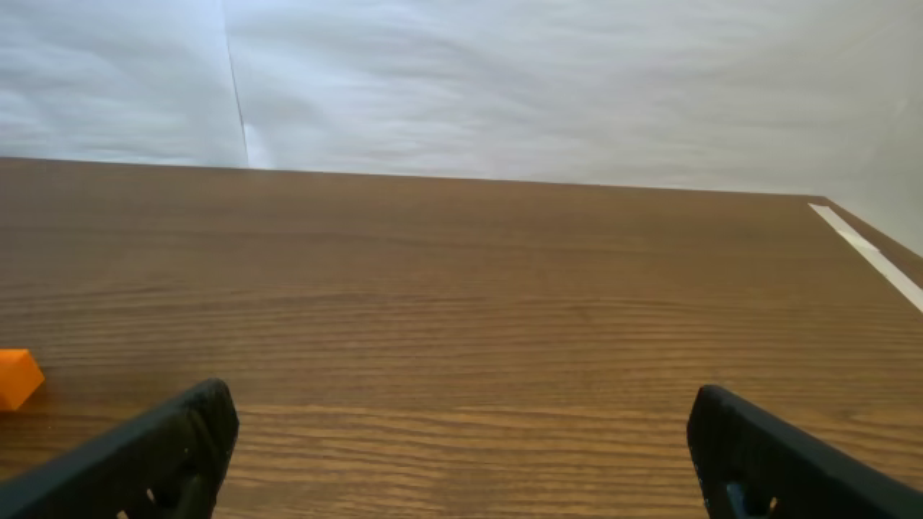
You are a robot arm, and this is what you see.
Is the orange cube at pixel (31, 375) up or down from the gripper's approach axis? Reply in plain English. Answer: In the end effector's frame, pointing straight at the orange cube at pixel (31, 375) requires the gripper to move down.
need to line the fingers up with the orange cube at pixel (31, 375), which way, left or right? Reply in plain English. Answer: The orange cube at pixel (31, 375) lies to the gripper's left.
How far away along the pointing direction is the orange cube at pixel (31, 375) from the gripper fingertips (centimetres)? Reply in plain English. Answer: Only counting the approach direction, the orange cube at pixel (31, 375) is forward of the fingertip plane by 14.9 cm.
